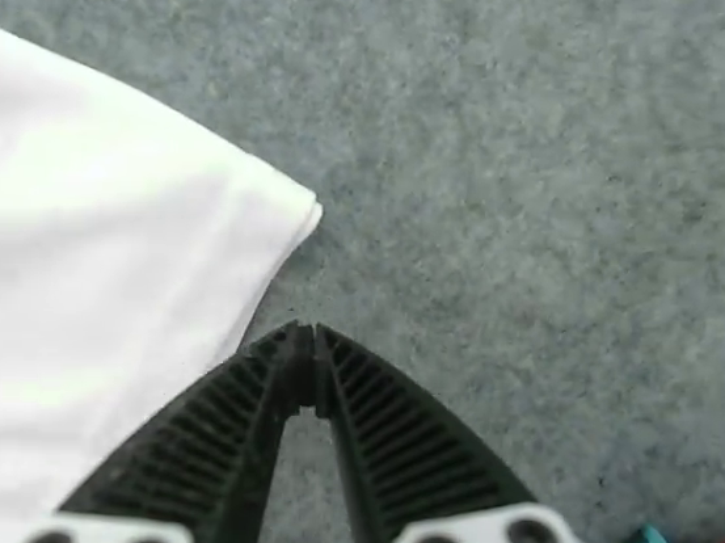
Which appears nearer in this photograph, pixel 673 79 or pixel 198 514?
pixel 198 514

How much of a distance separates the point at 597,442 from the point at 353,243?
0.099 m

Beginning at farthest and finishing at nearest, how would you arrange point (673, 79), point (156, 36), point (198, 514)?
point (673, 79), point (156, 36), point (198, 514)

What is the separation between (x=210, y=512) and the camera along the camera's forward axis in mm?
81

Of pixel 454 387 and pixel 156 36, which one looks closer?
pixel 156 36

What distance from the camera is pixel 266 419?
0.105m

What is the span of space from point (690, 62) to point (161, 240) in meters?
0.153

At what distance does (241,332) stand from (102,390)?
3.8 centimetres

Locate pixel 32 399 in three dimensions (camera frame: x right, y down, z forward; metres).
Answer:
(-0.083, 0.032, 0.149)

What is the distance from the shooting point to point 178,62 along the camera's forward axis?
146 millimetres

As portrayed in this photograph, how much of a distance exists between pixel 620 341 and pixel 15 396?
0.553ft

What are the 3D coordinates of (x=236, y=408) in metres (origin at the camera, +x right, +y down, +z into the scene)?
(-0.022, 0.023, 0.102)

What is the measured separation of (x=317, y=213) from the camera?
0.514ft

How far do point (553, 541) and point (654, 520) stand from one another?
14.5cm

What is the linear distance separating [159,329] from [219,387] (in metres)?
0.053

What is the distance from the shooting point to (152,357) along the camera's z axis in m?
0.153

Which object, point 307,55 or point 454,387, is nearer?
point 307,55

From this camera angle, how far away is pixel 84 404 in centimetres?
15.1

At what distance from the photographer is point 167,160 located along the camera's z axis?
0.479 ft

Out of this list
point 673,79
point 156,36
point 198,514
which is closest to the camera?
point 198,514

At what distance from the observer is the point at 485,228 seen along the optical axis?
0.552 ft

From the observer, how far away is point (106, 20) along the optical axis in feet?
0.466

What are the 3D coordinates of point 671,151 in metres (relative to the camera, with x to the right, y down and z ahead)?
(0.089, -0.034, 0.174)
